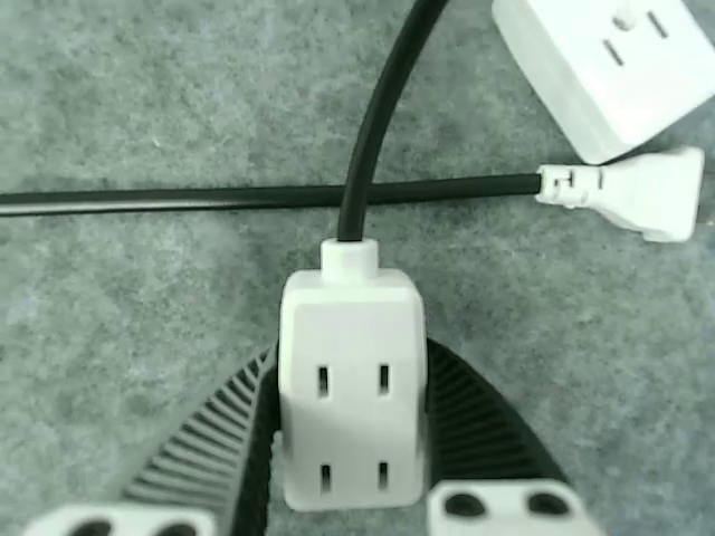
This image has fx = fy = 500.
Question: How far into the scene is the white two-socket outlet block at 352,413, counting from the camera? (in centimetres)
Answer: 10.3 cm

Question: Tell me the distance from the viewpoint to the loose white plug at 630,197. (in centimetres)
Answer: 12.5 cm

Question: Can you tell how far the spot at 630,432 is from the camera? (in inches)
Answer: 5.6 in

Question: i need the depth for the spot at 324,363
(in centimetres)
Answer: 10.2 cm

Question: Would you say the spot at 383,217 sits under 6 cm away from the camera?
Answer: no

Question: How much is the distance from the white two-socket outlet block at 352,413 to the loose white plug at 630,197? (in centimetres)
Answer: 8.6 cm

